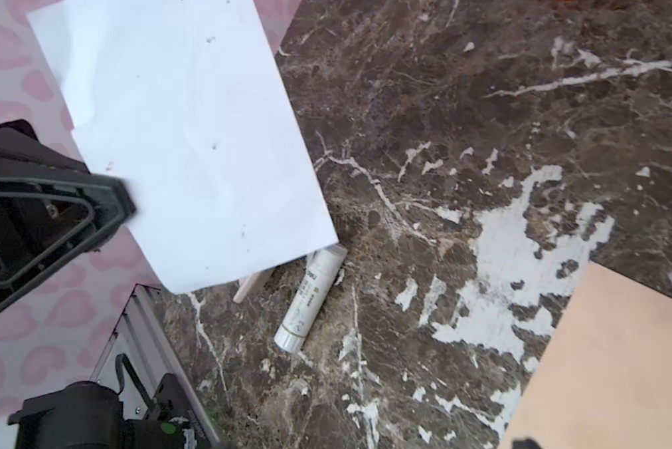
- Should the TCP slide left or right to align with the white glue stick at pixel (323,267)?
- That's left.
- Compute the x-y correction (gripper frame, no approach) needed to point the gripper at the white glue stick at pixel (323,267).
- Go 3.9 cm to the left and 16.3 cm down.
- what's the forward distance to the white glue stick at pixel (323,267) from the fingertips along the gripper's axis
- Estimated 25.7 cm.
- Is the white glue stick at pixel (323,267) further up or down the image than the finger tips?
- In the image, the white glue stick at pixel (323,267) appears further up.
